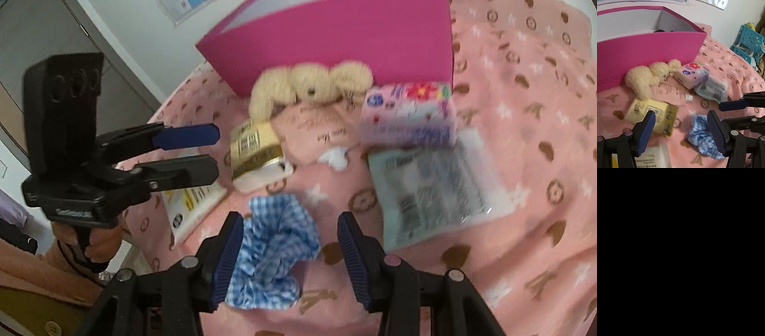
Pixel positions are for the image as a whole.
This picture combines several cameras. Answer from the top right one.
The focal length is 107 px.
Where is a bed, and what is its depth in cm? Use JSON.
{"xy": [600, 106], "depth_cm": 14.7}
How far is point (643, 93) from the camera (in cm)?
15.0
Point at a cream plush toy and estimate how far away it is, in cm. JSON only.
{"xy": [649, 75], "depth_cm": 16.6}
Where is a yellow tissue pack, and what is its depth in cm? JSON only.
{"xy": [662, 119], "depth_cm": 14.8}
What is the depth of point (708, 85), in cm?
24.5
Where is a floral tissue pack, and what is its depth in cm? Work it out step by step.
Location: (691, 74)
Edge pixels: (683, 65), (699, 83)
Size in pixels = √((699 − 683)² + (83 − 65)²) = 24 px
Real size ≈ 5.5 cm
Depth = focal length × real size / size in pixels = 107 × 5.5 / 24 = 24.5 cm
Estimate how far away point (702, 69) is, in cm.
24.7
